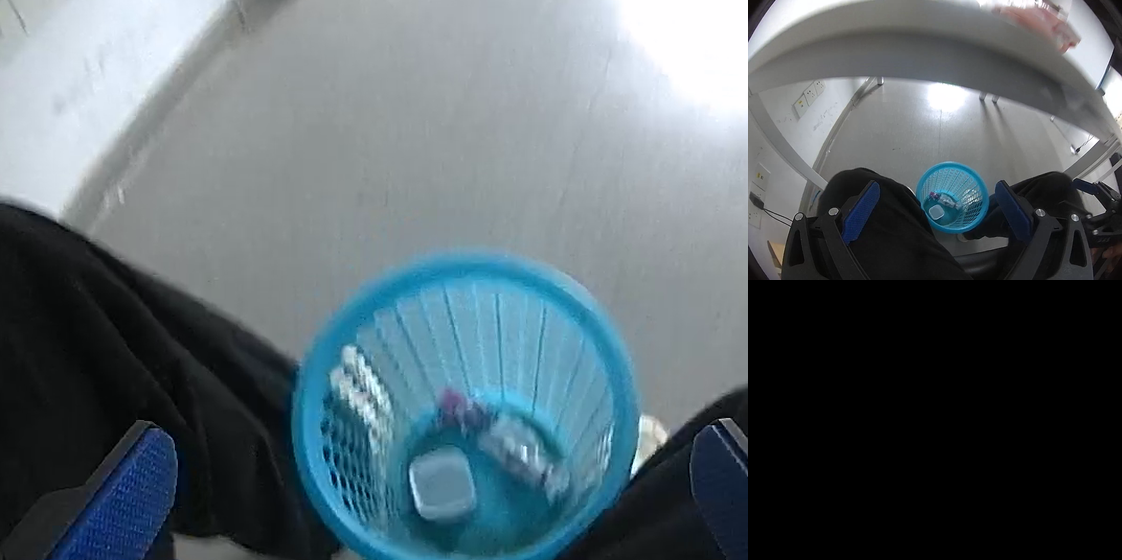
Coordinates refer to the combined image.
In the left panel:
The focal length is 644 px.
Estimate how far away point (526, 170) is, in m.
0.928
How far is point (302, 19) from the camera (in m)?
1.224
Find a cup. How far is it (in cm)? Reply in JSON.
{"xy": [440, 486], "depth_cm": 62.3}
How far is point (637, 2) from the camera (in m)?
1.105
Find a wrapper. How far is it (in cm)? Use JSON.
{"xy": [522, 442], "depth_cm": 65.3}
